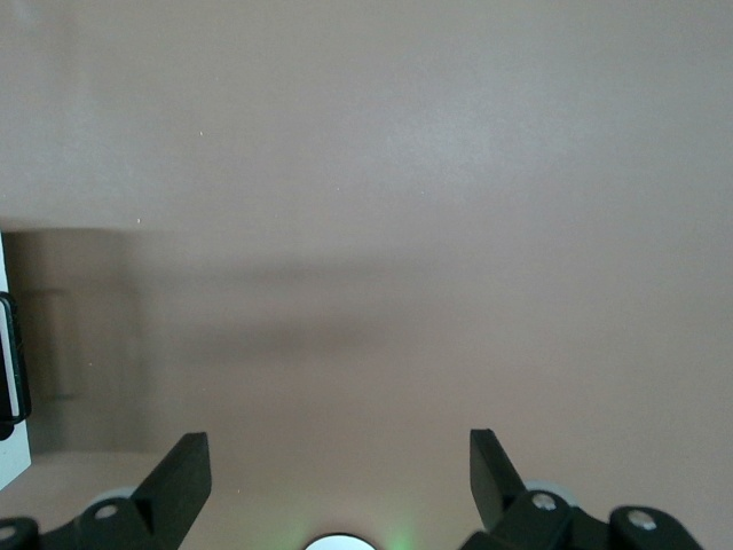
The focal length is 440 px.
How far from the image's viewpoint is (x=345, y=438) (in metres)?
0.675

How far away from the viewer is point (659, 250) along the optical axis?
1.973 ft

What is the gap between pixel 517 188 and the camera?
0.597 meters

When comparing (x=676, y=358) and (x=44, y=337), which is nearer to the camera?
(x=676, y=358)

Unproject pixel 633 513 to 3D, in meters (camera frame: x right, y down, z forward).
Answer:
(0.059, 0.053, 0.097)

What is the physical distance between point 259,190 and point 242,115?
103 millimetres

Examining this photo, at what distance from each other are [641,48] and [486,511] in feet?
2.102

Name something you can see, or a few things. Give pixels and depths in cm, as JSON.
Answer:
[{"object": "handle", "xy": [9, 361], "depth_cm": 52.9}]

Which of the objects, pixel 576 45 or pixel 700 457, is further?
pixel 700 457

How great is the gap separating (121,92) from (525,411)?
728 millimetres

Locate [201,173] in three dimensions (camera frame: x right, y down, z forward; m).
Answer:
(-0.234, -0.144, 0.614)

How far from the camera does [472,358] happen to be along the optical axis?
0.642 meters

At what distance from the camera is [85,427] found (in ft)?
2.278

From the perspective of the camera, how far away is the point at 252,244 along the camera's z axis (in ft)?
2.062

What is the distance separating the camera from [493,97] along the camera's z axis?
0.577 meters

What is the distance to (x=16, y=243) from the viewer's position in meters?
0.645

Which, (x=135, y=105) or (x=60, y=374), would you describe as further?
(x=60, y=374)

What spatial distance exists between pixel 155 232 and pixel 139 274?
0.225ft
